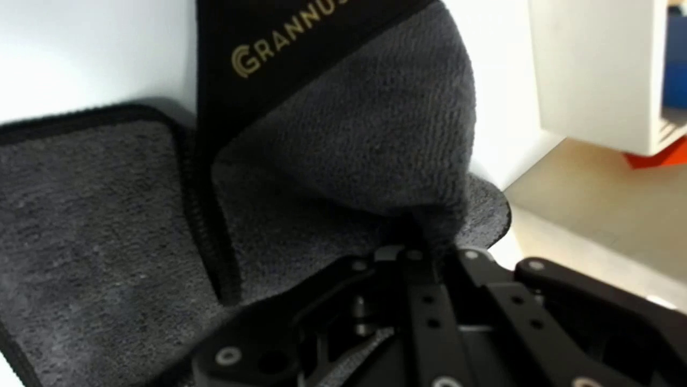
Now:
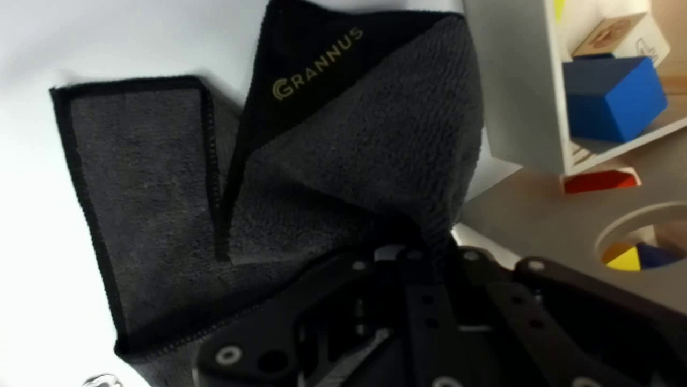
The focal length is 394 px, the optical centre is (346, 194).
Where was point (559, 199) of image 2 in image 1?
[628, 175]
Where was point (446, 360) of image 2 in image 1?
on the gripper
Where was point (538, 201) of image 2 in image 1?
[602, 178]
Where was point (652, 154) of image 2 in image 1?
out of view
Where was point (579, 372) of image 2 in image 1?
on the gripper
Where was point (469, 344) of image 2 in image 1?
on the gripper
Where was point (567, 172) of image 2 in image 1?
[652, 151]
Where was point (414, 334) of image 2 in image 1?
on the gripper
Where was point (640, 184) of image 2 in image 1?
out of view
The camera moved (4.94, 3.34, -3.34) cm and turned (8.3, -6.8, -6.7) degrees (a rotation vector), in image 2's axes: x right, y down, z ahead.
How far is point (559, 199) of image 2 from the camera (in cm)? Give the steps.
Match in image 1: (628, 175)
Lens distortion: small
Without the rotation = (628, 175) rotated by (-8.3, 6.8, 6.7) degrees = (706, 273)
Parallax in x = 706 - 559 = 147 px
Pixels from centre = 706 - 346 = 360 px
Depth = (focal length * move right - pixels from centre * move ahead) / parallax = (394 * 4.94 - 360 * (-3.34)) / 147 = (1946.36 - (-1202.4)) / 147 = 3148.76 / 147 = 21.4 cm
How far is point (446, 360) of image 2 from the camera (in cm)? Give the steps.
Match in image 1: it moves with the camera, so can't triangulate
Depth by eye ~ 7.5 cm
